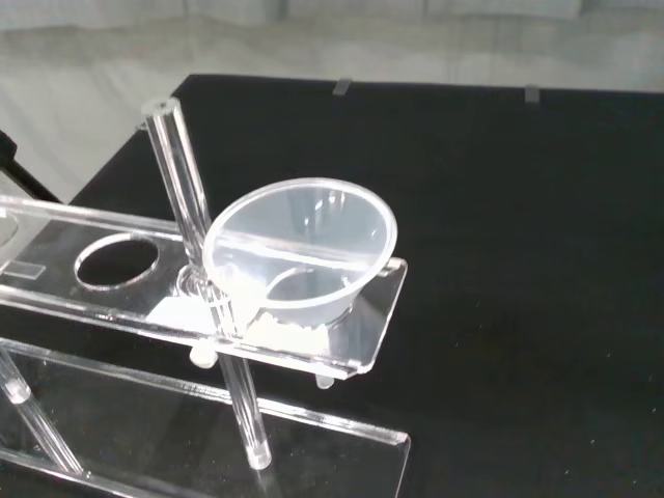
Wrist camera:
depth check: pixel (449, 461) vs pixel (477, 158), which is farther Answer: pixel (477, 158)
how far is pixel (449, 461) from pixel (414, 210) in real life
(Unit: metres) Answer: 0.293
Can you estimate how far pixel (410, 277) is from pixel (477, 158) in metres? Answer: 0.217
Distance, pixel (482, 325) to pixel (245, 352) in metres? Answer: 0.292
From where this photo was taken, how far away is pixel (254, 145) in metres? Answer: 0.788
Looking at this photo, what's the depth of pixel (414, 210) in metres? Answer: 0.669
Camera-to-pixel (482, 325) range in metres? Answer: 0.540
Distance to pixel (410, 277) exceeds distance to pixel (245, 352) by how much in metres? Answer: 0.289
